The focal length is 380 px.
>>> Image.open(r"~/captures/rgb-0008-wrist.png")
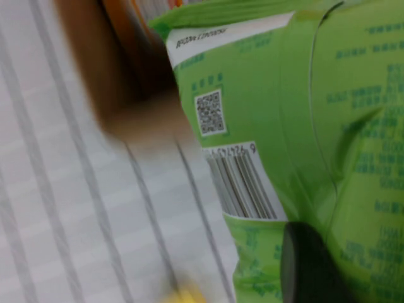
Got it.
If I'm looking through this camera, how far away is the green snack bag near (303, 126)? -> 0.103 m
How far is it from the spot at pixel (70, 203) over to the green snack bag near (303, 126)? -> 0.325 m
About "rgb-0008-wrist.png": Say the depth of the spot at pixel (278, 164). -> 0.110 m
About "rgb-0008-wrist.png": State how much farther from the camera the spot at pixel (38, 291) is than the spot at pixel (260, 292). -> 0.259 m
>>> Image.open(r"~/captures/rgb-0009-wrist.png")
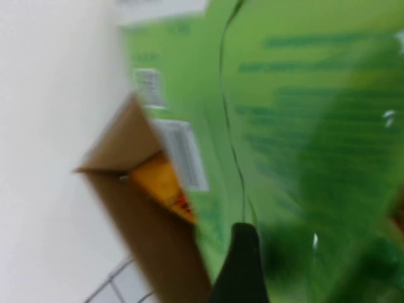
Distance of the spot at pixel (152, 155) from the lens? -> 0.267 m
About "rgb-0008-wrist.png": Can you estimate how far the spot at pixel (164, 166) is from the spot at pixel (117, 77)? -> 0.117 m
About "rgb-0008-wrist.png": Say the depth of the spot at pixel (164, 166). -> 0.370 m
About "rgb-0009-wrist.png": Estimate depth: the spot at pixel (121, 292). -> 0.431 m
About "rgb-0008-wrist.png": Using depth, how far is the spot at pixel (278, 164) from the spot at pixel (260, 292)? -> 0.044 m
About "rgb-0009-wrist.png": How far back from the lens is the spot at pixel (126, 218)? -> 0.230 m
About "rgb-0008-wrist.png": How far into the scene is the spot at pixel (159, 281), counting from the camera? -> 0.366 m
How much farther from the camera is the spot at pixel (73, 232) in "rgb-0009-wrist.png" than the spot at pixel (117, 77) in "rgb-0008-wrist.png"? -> 0.105 m
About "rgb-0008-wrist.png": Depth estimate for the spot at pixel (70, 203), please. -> 0.382 m
